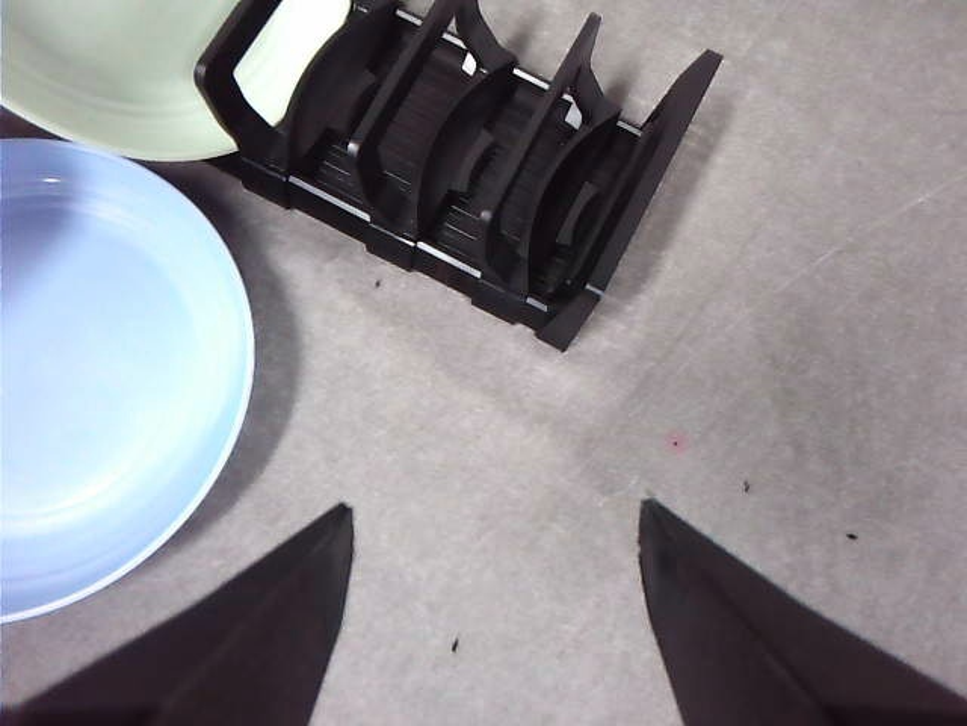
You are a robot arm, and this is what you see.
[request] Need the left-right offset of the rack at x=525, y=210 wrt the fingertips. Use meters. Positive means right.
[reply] +0.013
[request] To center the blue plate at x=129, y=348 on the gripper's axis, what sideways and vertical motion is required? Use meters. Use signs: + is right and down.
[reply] (-0.161, +0.031)
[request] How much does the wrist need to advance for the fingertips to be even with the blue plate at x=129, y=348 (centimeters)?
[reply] 17.8
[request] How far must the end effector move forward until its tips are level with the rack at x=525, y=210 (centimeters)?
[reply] 22.1
